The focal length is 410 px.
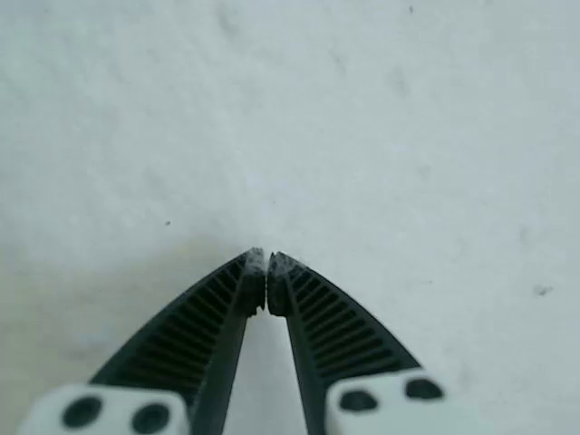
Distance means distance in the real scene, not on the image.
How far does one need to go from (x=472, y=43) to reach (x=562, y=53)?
4.4cm

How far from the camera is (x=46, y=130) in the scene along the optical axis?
15.4cm

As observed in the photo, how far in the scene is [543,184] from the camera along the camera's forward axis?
0.586ft

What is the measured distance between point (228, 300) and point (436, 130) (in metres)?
0.115

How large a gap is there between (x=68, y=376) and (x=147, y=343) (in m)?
0.080

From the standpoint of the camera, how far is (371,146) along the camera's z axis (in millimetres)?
169

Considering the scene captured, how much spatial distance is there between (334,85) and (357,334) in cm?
10.8

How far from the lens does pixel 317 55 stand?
0.169 meters

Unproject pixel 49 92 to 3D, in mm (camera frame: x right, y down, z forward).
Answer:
(-88, -44, 154)

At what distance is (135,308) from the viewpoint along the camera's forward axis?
15.4 centimetres

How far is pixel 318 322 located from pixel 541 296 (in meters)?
0.125

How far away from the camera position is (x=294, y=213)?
0.164 meters

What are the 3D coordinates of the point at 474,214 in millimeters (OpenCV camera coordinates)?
(80, 1, 174)

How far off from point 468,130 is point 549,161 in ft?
0.130

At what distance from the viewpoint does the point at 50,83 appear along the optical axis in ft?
0.506

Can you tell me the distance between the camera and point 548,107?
0.594 feet

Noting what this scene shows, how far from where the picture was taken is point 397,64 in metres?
0.173

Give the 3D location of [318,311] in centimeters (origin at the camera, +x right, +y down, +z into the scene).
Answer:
(0.9, 2.6, 10.7)
